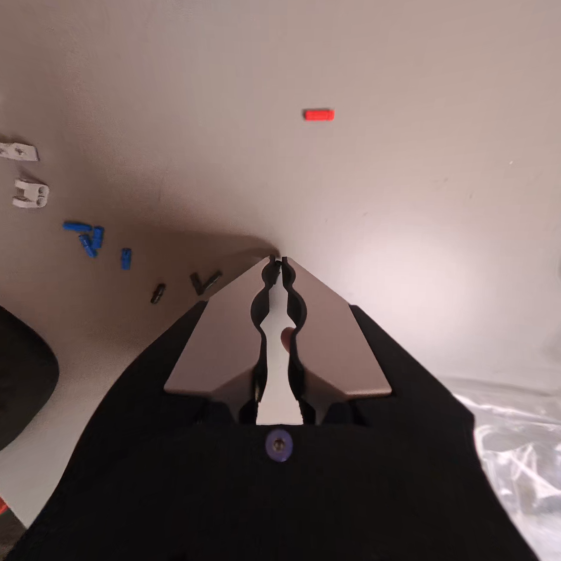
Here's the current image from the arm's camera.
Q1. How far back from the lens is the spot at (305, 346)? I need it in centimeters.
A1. 7.7 cm

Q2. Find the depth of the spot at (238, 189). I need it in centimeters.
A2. 14.8 cm

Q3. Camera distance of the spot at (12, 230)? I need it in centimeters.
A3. 16.7 cm

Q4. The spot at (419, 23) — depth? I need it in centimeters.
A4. 11.6 cm

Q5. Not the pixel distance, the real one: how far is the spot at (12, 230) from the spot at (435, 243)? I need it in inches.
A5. 11.4 in

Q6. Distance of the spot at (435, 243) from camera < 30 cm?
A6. yes

